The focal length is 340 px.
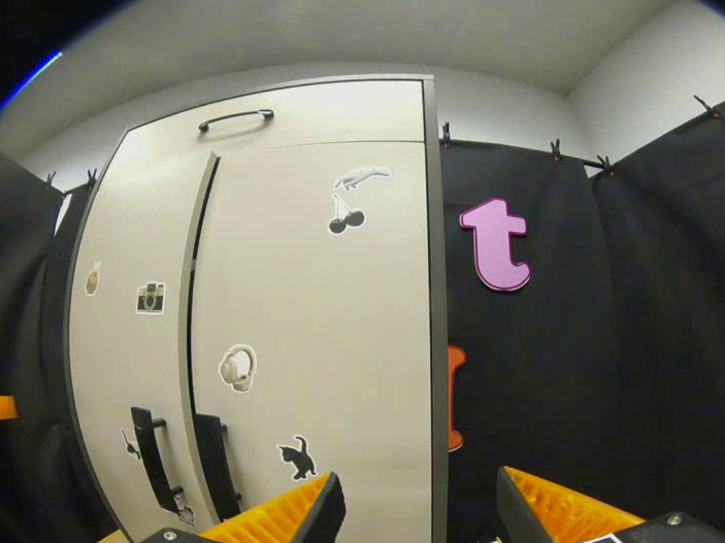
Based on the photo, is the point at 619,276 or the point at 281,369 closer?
the point at 281,369

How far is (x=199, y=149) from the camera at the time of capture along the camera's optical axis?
399 millimetres

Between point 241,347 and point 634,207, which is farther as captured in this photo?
point 634,207

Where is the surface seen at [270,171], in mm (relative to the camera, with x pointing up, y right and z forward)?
(136, -110, 366)

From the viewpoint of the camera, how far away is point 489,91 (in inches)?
71.20

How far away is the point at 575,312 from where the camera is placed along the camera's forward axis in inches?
35.04

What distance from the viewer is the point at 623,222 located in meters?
0.941

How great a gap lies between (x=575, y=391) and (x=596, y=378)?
0.093m

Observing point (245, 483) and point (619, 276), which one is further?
point (619, 276)

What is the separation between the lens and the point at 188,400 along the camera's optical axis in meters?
0.276

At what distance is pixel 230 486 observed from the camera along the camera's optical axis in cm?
23.0

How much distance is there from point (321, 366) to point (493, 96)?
224.6cm

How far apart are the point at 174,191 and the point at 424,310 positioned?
33.8cm

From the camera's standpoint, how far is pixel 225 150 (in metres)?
0.393

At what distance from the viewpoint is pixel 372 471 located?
10.35 inches

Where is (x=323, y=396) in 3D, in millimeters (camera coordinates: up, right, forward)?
(-129, -39, 285)

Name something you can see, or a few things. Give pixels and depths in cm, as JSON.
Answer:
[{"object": "black cat", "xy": [297, 457], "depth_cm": 26.6}]

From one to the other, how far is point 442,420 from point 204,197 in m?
0.384
